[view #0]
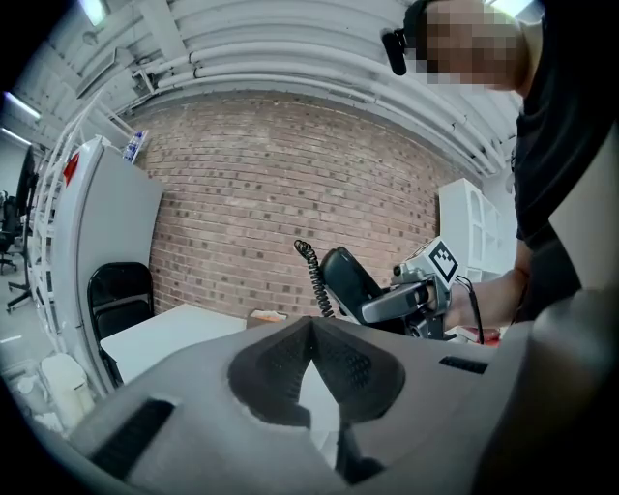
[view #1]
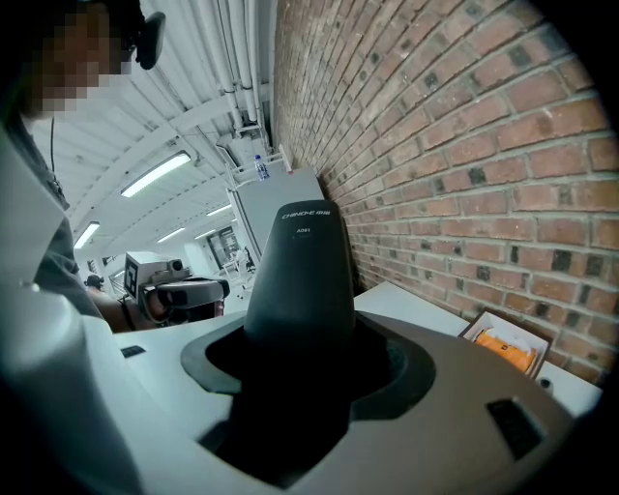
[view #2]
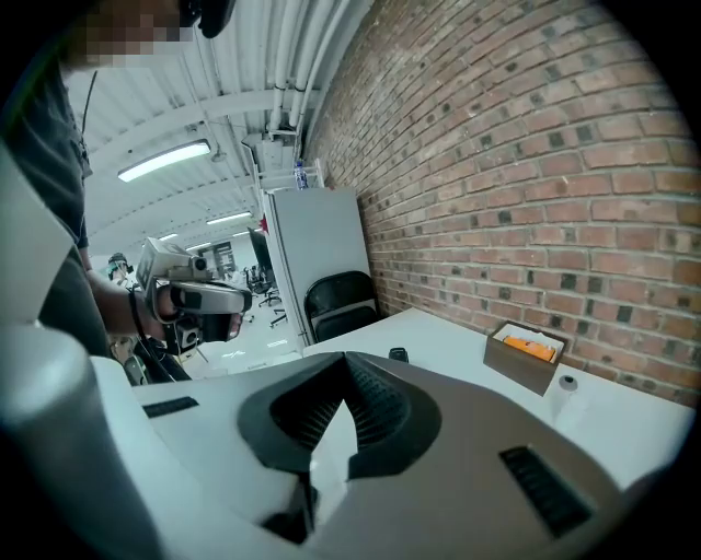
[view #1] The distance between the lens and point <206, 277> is 18.2 centimeters.
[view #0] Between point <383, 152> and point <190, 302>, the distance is 179.9 centimeters.
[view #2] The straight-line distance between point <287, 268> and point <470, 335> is 91.9 centimeters.
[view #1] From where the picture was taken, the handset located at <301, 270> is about 8.8 centimeters away.
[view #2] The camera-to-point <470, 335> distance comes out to 51.6 centimeters.
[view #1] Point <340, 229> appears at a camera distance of 10.8 centimeters.
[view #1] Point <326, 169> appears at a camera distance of 87.1 centimeters.
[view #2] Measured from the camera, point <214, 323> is 18.9 centimeters away.
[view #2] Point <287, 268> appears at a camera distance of 89.0 centimeters.
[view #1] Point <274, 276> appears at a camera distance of 8.6 centimeters.
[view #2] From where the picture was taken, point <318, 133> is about 146.7 centimeters away.
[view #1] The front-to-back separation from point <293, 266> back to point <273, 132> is 177.1 centimeters.
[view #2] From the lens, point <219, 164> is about 208.0 centimeters away.
